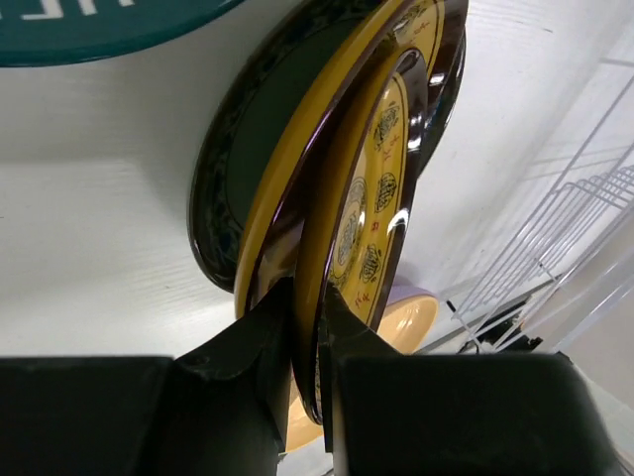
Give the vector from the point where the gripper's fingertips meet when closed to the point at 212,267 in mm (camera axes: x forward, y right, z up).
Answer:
(8, -38, 7)

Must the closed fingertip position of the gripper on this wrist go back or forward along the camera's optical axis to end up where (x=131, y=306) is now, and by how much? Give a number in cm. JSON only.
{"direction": "forward", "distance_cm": 3.4}

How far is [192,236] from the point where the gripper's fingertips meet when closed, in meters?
0.048

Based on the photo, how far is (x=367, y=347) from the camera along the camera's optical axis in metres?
0.081

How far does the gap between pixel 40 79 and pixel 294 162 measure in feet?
0.244

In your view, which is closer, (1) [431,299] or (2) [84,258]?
(2) [84,258]

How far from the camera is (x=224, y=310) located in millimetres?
229

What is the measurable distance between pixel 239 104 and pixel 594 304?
103.2cm

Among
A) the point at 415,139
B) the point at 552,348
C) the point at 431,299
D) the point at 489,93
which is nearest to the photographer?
the point at 415,139

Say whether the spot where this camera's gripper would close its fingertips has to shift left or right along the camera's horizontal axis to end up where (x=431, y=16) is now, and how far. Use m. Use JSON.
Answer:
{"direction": "right", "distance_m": 0.047}

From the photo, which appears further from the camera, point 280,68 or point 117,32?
point 280,68

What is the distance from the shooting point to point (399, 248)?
0.228 metres

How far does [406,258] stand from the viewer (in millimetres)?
328

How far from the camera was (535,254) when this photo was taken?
585mm

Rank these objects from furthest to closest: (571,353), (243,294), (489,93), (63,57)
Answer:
(571,353), (489,93), (243,294), (63,57)

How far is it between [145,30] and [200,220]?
7.3cm

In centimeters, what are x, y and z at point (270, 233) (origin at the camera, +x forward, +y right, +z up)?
(10.9, -1.4, 0.3)

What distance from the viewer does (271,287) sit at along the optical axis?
128 millimetres

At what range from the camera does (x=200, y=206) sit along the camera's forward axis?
0.145m

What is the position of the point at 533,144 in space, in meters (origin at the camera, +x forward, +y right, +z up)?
(0.321, 0.178, 0.083)

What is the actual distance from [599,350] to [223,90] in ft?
3.496

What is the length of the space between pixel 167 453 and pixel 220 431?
18mm

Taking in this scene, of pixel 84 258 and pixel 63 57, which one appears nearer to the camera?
pixel 63 57

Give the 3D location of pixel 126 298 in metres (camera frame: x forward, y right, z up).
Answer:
(0.179, -0.090, -0.026)

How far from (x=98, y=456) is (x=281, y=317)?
7.4 centimetres

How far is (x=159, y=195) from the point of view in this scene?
0.499 ft

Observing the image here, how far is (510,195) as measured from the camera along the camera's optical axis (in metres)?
0.370
